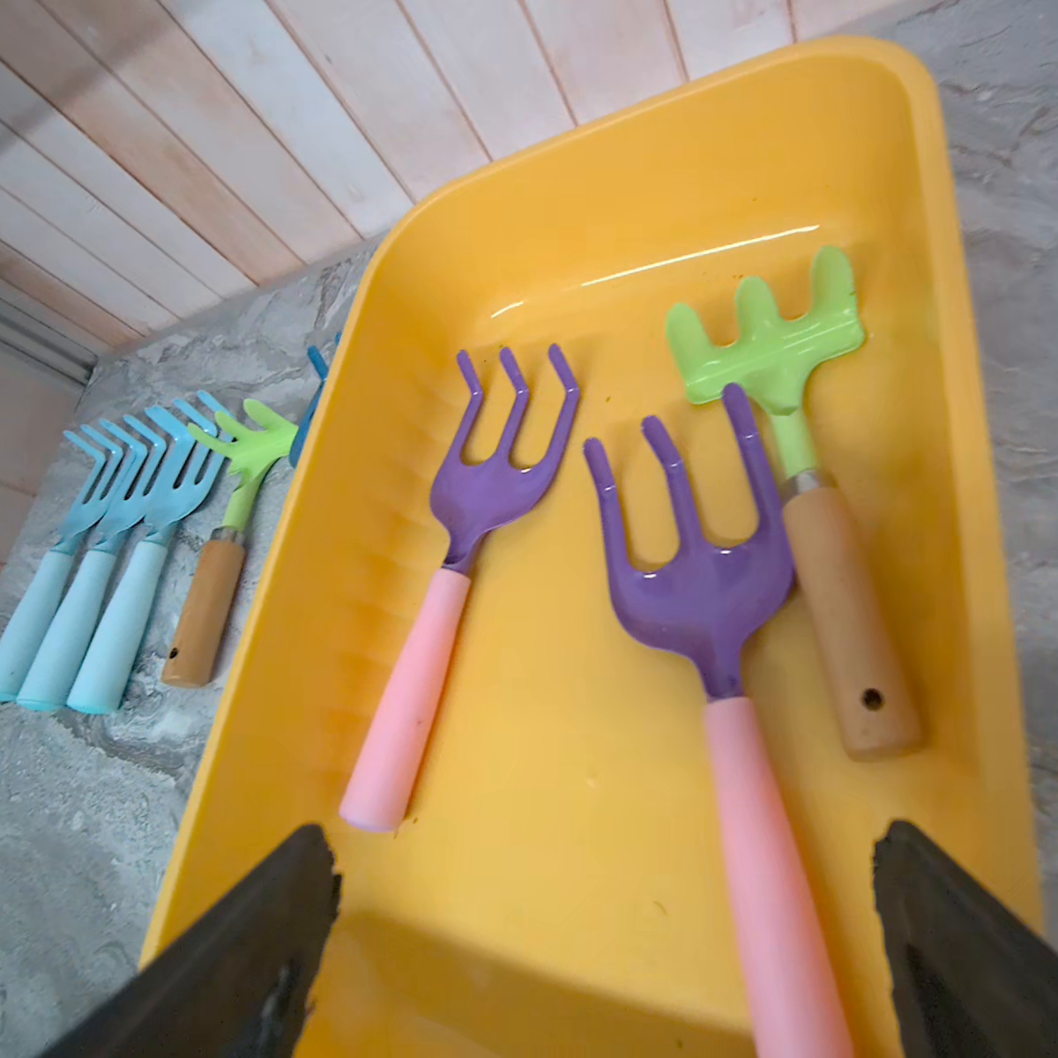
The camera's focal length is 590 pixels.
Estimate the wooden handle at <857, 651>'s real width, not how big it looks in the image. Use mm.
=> Approximately 20 mm.
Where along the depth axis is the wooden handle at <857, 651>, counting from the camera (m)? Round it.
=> About 0.18 m.
